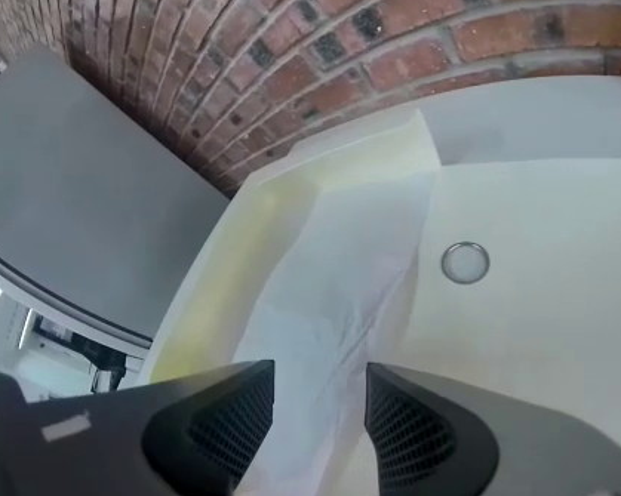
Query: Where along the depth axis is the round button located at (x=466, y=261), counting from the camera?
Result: 0.121 metres from the camera.
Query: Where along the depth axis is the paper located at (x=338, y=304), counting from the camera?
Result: 0.169 metres from the camera.
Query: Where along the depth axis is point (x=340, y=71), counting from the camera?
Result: 0.279 metres from the camera.
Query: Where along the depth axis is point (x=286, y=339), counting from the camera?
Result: 0.185 metres from the camera.
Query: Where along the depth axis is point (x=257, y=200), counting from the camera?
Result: 0.282 metres from the camera.
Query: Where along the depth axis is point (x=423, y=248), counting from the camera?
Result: 0.146 metres from the camera.
